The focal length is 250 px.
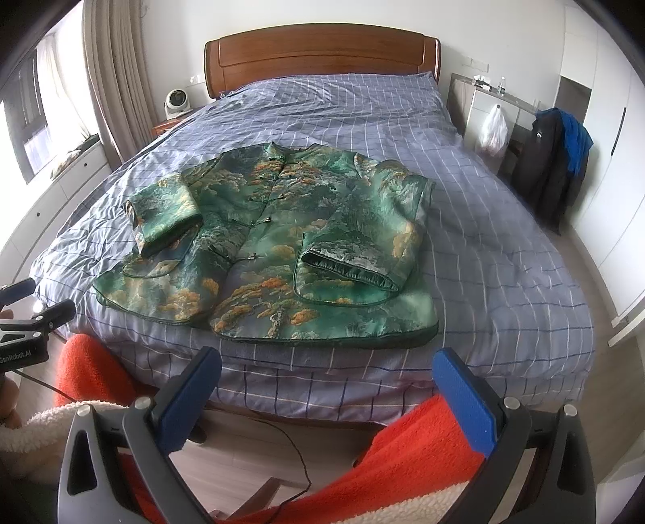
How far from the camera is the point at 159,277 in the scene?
0.310 metres

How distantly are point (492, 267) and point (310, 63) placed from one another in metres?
1.874

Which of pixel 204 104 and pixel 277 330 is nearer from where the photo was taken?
pixel 277 330

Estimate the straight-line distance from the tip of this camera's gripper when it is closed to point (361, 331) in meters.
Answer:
0.137

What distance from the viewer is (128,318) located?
30.7 cm

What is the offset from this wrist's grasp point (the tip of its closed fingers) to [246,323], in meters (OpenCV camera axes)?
(-0.093, 0.019, 0.142)

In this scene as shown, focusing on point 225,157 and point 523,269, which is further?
point 225,157

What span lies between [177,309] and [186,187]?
0.317m

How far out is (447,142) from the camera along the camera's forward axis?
79.1 cm

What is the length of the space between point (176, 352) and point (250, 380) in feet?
0.439

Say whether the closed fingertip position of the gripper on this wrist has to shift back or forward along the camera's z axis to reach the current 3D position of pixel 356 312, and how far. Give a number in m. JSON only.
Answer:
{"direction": "forward", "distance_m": 0.155}

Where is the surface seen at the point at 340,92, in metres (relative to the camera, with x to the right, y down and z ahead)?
(0.084, -1.151, 1.258)

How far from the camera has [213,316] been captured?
0.270m

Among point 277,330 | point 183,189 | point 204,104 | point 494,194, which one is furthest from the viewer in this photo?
point 204,104

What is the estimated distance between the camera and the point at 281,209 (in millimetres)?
445

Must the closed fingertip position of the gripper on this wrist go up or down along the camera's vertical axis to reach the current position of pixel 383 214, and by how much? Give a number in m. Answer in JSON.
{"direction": "up", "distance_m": 0.134}

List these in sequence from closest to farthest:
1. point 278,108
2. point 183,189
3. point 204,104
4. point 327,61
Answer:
point 183,189, point 278,108, point 327,61, point 204,104

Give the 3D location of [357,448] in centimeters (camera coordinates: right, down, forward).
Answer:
(9.6, 53.5, 63.0)

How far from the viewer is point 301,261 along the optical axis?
1.125 feet

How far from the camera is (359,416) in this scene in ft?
1.134

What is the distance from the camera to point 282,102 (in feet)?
3.822

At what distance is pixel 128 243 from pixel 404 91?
177.5 cm

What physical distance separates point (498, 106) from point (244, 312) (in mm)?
2011

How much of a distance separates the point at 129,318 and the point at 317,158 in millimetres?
556

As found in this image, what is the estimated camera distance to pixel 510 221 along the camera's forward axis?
484mm

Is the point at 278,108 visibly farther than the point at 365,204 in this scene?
Yes

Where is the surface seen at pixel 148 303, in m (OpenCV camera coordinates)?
(-0.246, 0.039, 0.278)
